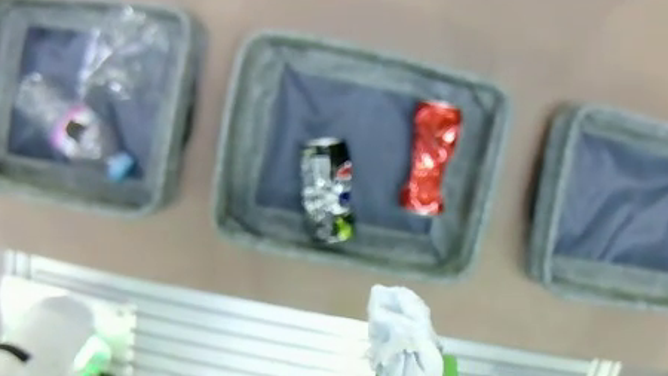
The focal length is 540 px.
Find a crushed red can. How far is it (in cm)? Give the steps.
Position in the image: (438, 119)
Edges: (421, 215), (441, 102)
Size in the image = sqrt((441 - 421)^2 + (215 - 102)^2) = 115 px
Actual size: about 12.3 cm
Distance = focal length * actual size / size in the image = 540 * 12.3 / 115 = 57.8 cm
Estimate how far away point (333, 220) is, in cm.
58.5
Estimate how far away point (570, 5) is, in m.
0.599
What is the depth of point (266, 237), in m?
0.586
